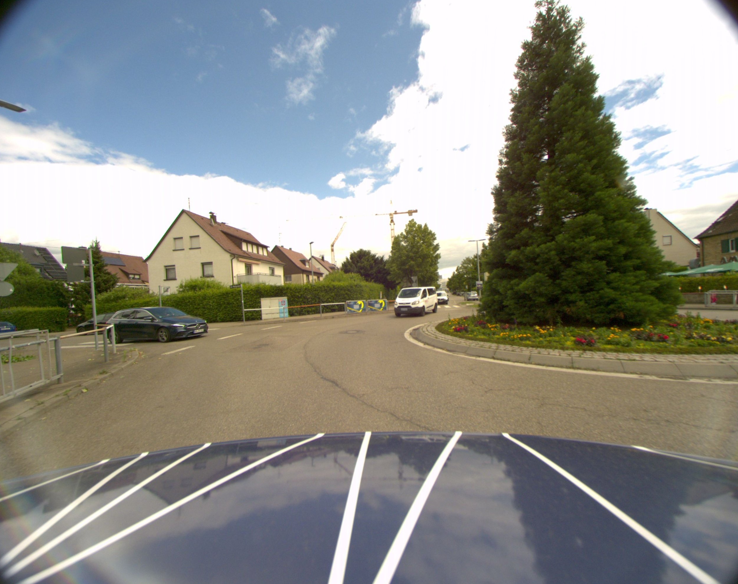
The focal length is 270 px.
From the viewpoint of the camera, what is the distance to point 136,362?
7.79 m

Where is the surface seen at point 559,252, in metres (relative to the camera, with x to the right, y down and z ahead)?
(5.77, -1.19, 8.14)

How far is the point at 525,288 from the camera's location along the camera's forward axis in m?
8.27

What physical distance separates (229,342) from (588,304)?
12.8 meters

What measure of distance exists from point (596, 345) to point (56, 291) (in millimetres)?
43240

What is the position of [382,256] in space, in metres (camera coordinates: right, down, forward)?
(1.95, -5.01, 38.17)

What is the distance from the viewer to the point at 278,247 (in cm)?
4310

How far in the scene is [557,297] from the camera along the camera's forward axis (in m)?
8.04

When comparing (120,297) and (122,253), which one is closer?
(120,297)

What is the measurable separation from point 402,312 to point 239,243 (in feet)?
68.7

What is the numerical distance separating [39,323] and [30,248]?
1212 inches

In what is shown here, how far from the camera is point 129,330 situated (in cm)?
1141

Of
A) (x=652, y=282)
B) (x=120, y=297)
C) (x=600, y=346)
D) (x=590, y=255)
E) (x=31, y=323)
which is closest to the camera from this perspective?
(x=600, y=346)

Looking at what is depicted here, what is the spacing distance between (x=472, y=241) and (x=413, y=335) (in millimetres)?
17564

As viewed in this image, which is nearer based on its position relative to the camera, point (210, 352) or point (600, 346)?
point (600, 346)

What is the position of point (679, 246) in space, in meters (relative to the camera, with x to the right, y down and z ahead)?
(43.94, -6.45, 38.09)

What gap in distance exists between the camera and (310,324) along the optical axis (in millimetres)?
16795

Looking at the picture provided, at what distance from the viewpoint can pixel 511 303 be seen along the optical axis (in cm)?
902

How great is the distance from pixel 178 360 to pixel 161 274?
25.4 meters

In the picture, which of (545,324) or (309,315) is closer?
(545,324)

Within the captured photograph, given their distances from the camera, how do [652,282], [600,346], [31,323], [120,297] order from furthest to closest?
[31,323] > [120,297] > [652,282] > [600,346]

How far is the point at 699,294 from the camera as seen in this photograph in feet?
53.1

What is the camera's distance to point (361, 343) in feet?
31.3
